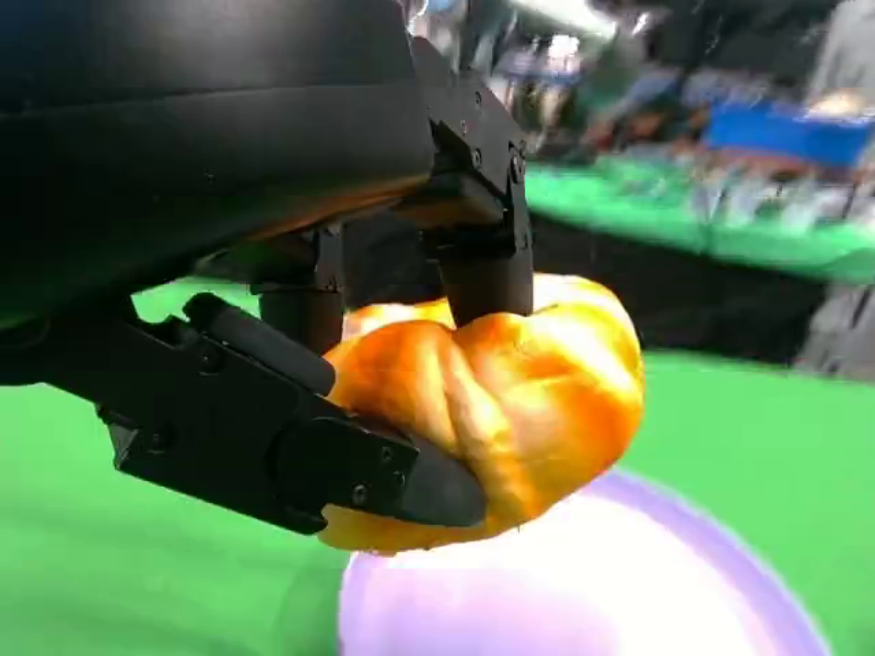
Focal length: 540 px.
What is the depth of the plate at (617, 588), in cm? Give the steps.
Actual size ≈ 20.3 cm
Edge pixels: (349, 563), (760, 563)
Apparent size = 760 − 349 = 411 px
Distance from the camera = focal length × actual size ÷ apparent size = 540 × 20.3 ÷ 411 = 26.7 cm
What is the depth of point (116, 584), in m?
0.238
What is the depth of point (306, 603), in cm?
23.9
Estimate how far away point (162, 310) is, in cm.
53.6
